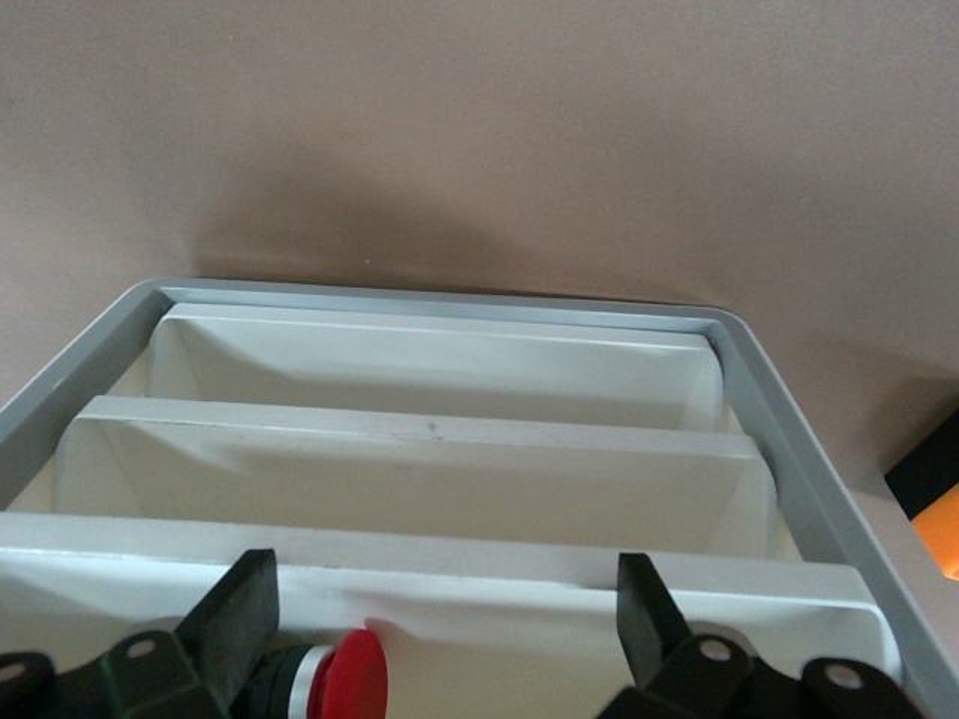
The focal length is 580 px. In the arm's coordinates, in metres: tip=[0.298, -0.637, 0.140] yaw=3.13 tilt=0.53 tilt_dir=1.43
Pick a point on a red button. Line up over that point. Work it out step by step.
Red button: pixel (355, 682)
Spot straight below the gripper: (447, 585)
Offset right in the picture ≈ -0.022 m
Offset up in the picture ≈ -0.006 m
Picture right, in the arm's axes = (cos(yaw), sin(yaw)) = (cos(3.13), sin(3.13)) = (-1.000, 0.012)
Picture up, in the arm's axes = (-sin(yaw), cos(yaw)) = (-0.012, -1.000)
Move = offset right · picture right + offset up · picture up = -0.022 · (-1.000, 0.012) + (-0.006) · (-0.012, -1.000) = (0.022, 0.006) m
New position = tip + move = (0.298, -0.637) + (0.022, 0.006) = (0.320, -0.631) m
Distance to move = √(0.022² + 0.006²) = 0.023 m
Lined up before the move (within 0.02 m)? 0.023 ≥ 0.02, so no
